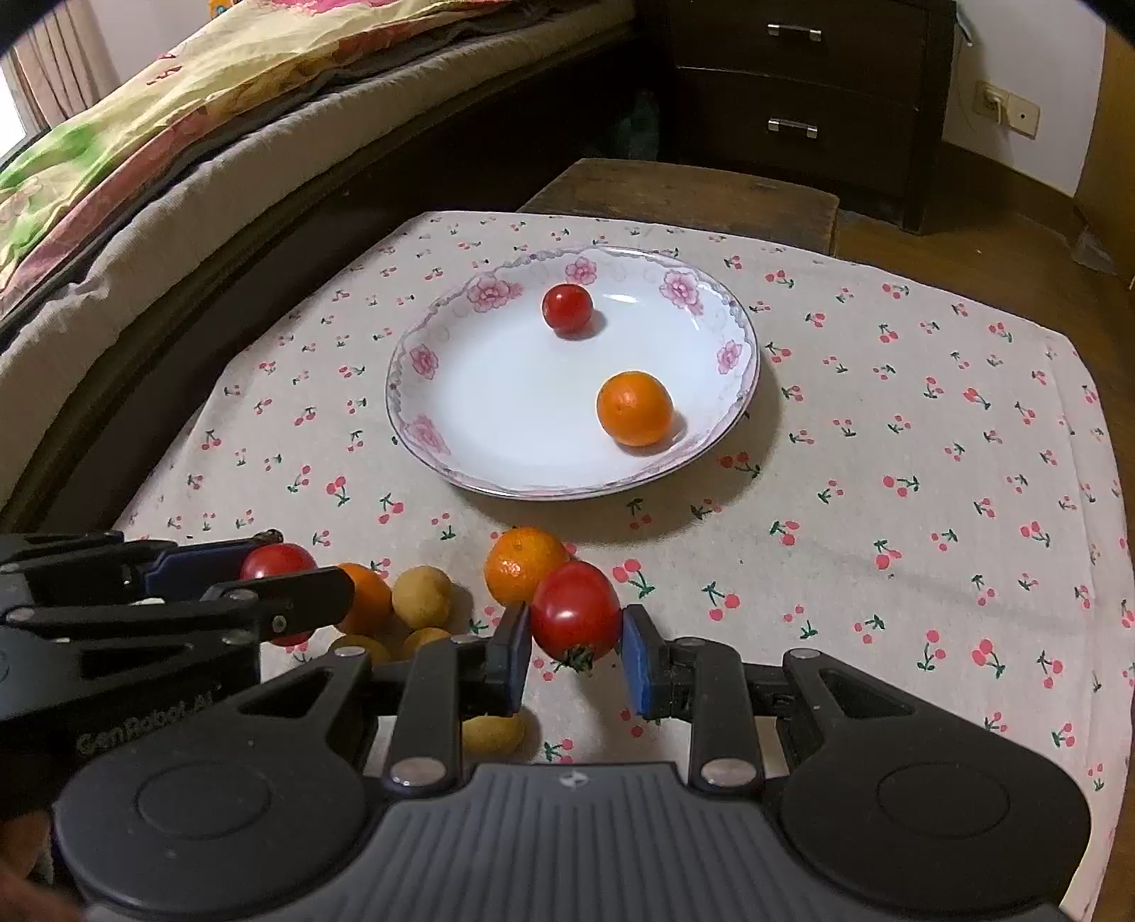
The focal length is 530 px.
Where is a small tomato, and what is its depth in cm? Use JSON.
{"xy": [567, 308], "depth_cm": 27.9}
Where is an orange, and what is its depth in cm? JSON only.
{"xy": [633, 410], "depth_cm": 22.1}
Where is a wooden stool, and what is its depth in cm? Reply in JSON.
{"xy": [682, 194], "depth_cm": 41.5}
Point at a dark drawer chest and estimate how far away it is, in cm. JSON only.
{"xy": [796, 93], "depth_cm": 66.8}
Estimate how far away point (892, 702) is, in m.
0.068
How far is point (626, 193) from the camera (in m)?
0.428
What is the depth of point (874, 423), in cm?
23.6
